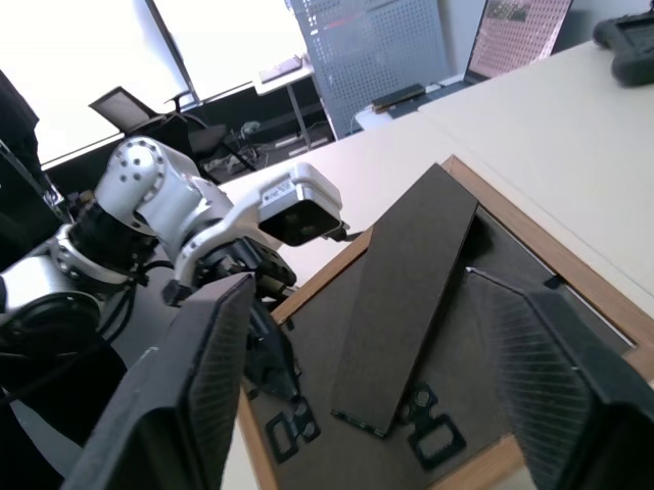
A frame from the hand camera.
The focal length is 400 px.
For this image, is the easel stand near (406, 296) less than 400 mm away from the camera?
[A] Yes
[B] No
A
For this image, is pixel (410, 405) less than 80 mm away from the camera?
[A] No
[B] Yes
A
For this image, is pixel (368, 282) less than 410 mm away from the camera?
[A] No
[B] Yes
B
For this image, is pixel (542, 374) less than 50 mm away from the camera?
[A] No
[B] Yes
A
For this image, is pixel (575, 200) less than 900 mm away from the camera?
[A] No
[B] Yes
B
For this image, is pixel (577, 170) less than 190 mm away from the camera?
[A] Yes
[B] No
B
